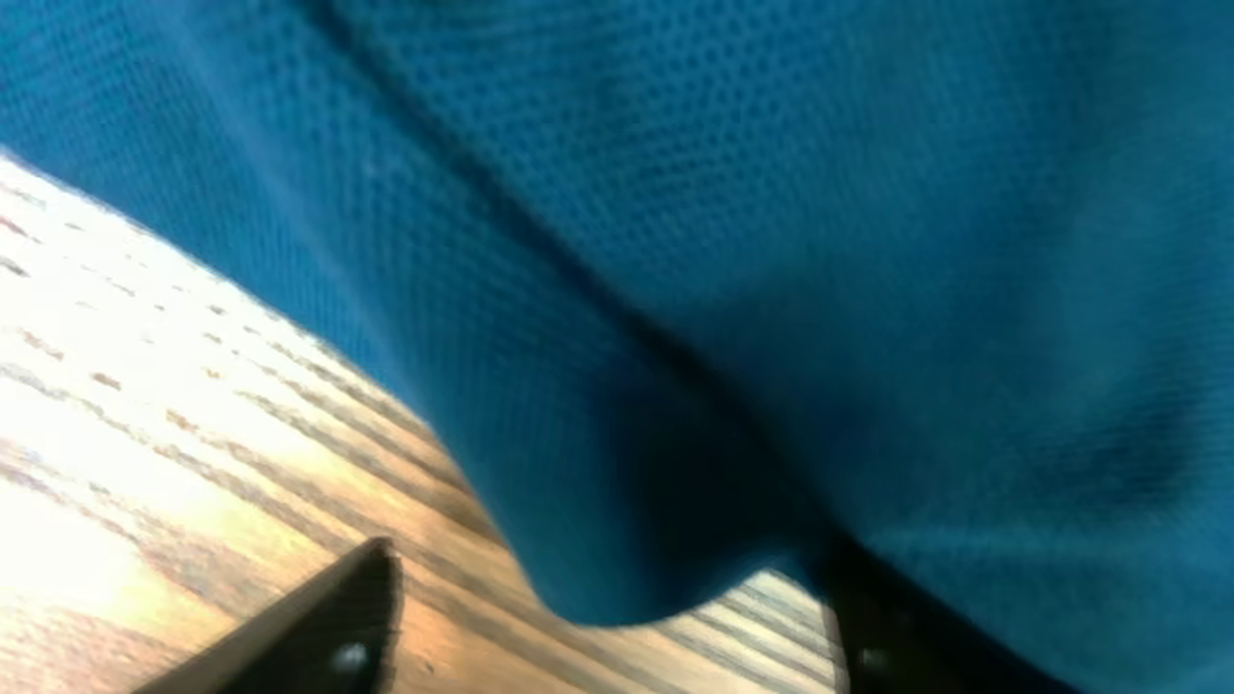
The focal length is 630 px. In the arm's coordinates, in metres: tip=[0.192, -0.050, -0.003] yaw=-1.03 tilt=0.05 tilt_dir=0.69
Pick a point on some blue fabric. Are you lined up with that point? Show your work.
Blue fabric: pixel (774, 259)
Going straight down, the gripper lands at: (612, 549)
Gap right in the image ≈ 0.021 m
Gap up in the image ≈ 0.047 m
Image right, in the arm's axes = (cos(yaw), sin(yaw)) = (cos(-1.03), sin(-1.03)) = (0.515, -0.857)
Image up, in the arm's axes = (-sin(yaw), cos(yaw)) = (0.857, 0.515)
Move = gap right × image right + gap up × image up = 0.021 × (0.515, -0.857) + 0.047 × (0.857, 0.515) = (0.051, 0.006) m
Goal = tip + move = (0.192, -0.050) + (0.051, 0.006) = (0.243, -0.044) m
Length of the move = √(0.051² + 0.006²) = 0.051 m
Lined up (within 0.02 m)? 0.051 ≥ 0.02, so no
